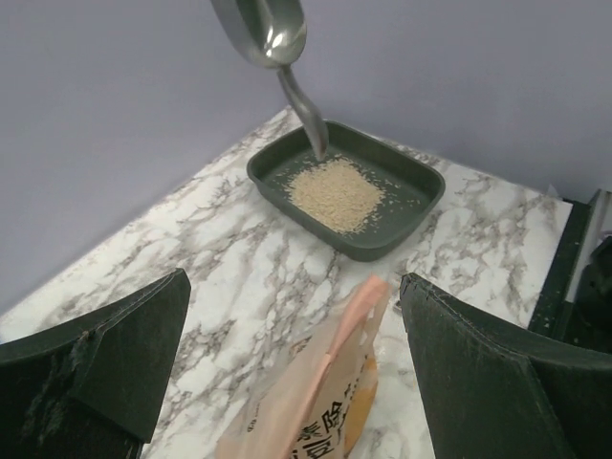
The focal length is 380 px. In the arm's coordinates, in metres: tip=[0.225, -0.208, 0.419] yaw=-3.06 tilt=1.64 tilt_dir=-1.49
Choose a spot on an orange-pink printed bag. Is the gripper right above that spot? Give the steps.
Orange-pink printed bag: at (292, 418)
Spot straight below the gripper: (308, 397)
Offset right in the image ≈ -0.011 m
Offset up in the image ≈ -0.009 m
Image right, in the arm's axes = (cos(yaw), sin(yaw)) = (cos(-3.06), sin(-3.06)) = (-0.997, -0.082)
Image up, in the arm's axes = (-sin(yaw), cos(yaw)) = (0.082, -0.997)
Move = offset right × image right + offset up × image up = -0.011 × (-0.997, -0.082) + (-0.009) × (0.082, -0.997) = (0.010, 0.010) m
Goal = tip + move = (0.225, -0.208) + (0.010, 0.010) = (0.235, -0.198) m
Length of the move = √(0.010² + 0.010²) = 0.014 m
Lined up (within 0.02 m)? 0.014 < 0.02, so yes
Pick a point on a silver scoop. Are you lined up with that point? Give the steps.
Silver scoop: at (264, 29)
Spot straight below the gripper: (308, 397)
Offset right in the image ≈ -0.028 m
Offset up in the image ≈ 0.230 m
Image right, in the arm's axes = (cos(yaw), sin(yaw)) = (cos(-3.06), sin(-3.06)) = (-0.997, -0.082)
Image up, in the arm's axes = (-sin(yaw), cos(yaw)) = (0.082, -0.997)
Move = offset right × image right + offset up × image up = -0.028 × (-0.997, -0.082) + 0.230 × (0.082, -0.997) = (0.047, -0.227) m
Goal = tip + move = (0.225, -0.208) + (0.047, -0.227) = (0.272, -0.435) m
Length of the move = √(0.047² + (-0.227)²) = 0.232 m
Lined up (within 0.02 m)? 0.232 ≥ 0.02, so no
